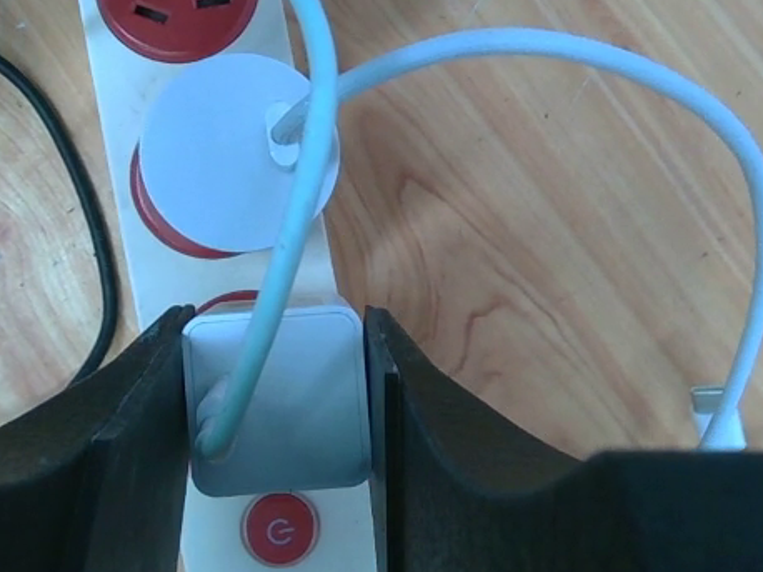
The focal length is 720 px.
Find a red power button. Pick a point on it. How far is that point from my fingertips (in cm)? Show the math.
Where the fingertips would meet: at (282, 325), depth ≈ 14.9 cm
Red power button: at (280, 517), depth ≈ 15.6 cm
Ahead = object depth − fingertip depth = 15.6 − 14.9 = 0.7 cm
Right of the fingertips ≈ -0.1 cm
Down from the fingertips ≈ 4.3 cm
Straight-line distance = √(ahead² + right² + down²) = √(0.7² + (-0.1)² + 4.3²) = 4.4 cm
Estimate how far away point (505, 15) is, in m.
0.19
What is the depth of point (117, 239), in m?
0.19
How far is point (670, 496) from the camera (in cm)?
3.3
